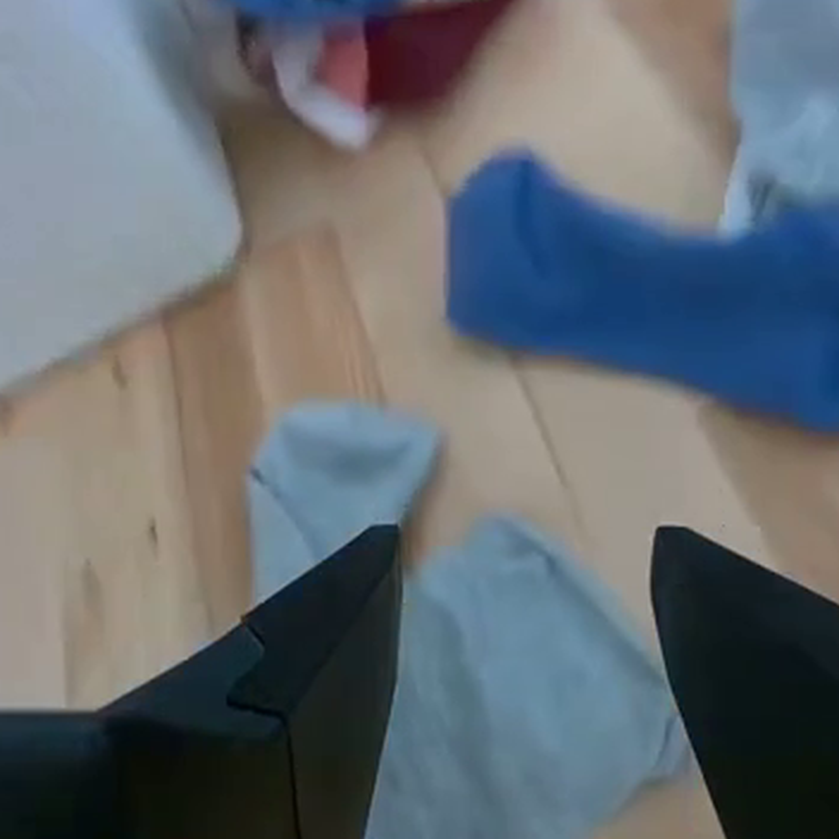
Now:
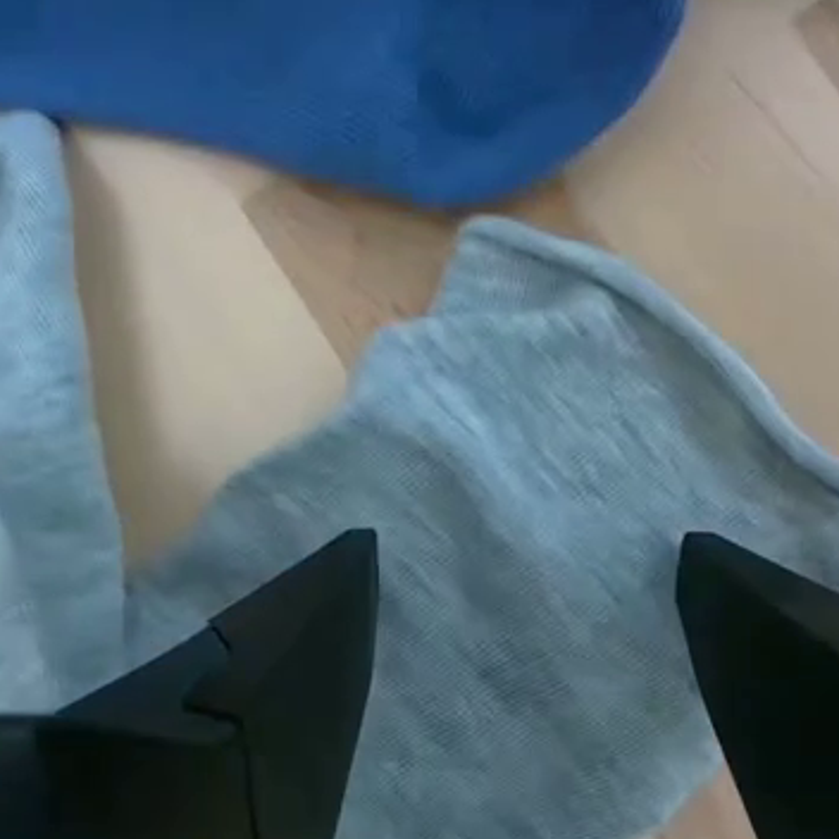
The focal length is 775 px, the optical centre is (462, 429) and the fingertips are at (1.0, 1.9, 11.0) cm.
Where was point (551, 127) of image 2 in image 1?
out of view
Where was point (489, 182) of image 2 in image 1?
out of view
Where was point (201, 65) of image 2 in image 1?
[695, 342]
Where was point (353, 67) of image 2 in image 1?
[783, 347]
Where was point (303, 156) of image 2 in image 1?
[743, 393]
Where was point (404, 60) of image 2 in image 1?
[815, 350]
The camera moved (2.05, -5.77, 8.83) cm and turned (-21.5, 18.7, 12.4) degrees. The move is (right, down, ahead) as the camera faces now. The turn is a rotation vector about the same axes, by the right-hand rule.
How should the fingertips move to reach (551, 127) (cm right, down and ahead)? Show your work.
Same point in image 1: out of view, so can't triangulate
Estimated depth ≈ 11.2 cm
Right of the camera = (x − centre x) × depth / focal length = (551 − 462) × 11.2 / 775 = 1.3 cm
Down from the camera = (y − centre y) × depth / focal length = (127 − 429) × 11.2 / 775 = -4.4 cm
Offset = (right, down, depth) − fingertips = (1.3, -4.4, 11.2) − (1.0, 1.9, 11.0) = (0.3, -6.3, 0.2) cm
Between the fingers? no
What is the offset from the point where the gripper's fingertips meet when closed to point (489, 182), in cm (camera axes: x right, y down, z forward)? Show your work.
Same point in image 1: out of view, so can't triangulate
Estimated depth ≈ 11.5 cm
Right of the camera = (x − centre x) × depth / focal length = (489 − 462) × 11.5 / 775 = 0.4 cm
Down from the camera = (y − centre y) × depth / focal length = (182 − 429) × 11.5 / 775 = -3.7 cm
Offset = (right, down, depth) − fingertips = (0.4, -3.7, 11.5) − (1.0, 1.9, 11.0) = (-0.6, -5.6, 0.5) cm
Between the fingers? no
